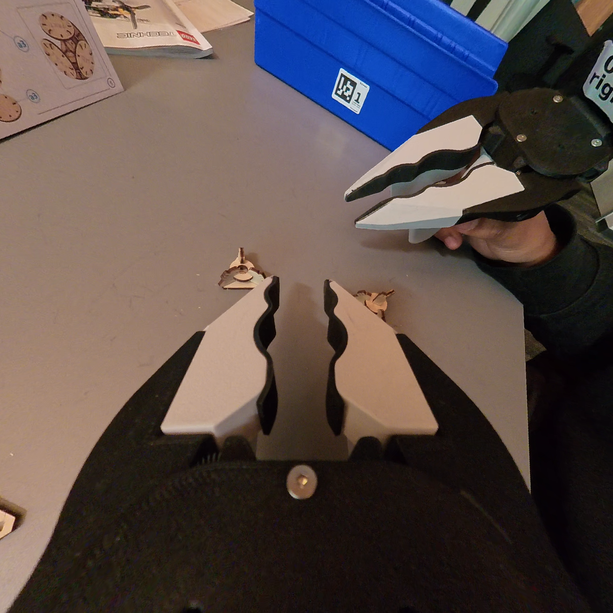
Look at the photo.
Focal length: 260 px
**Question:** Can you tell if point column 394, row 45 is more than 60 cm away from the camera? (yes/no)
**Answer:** No

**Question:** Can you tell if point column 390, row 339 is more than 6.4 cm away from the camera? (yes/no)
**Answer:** Yes

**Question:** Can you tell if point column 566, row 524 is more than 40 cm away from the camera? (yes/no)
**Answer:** No

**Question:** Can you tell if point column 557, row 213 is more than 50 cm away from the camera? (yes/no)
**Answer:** No

